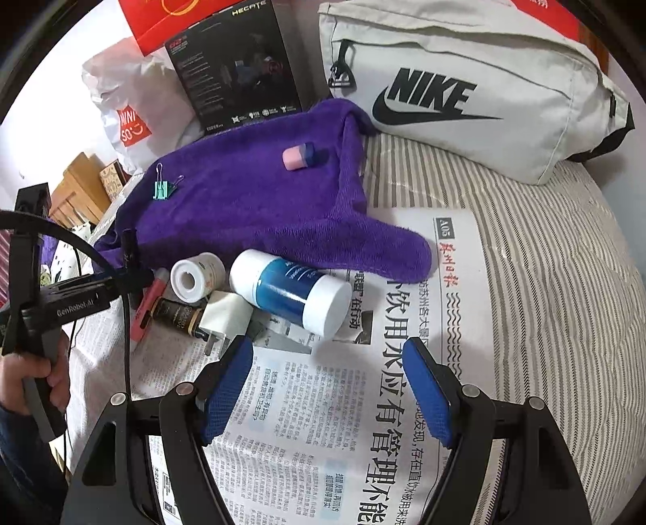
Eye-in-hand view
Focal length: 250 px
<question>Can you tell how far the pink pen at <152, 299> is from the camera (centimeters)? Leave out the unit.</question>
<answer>18.8</answer>
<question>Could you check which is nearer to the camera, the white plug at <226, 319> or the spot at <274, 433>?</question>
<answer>spot at <274, 433></answer>
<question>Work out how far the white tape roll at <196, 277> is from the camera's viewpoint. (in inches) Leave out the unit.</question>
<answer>5.5</answer>
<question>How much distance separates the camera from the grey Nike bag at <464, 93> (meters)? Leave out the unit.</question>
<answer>0.160</answer>
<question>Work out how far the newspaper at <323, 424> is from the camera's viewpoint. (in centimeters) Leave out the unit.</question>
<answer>12.2</answer>
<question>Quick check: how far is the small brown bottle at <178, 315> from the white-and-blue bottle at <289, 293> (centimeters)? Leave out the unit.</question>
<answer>10.7</answer>
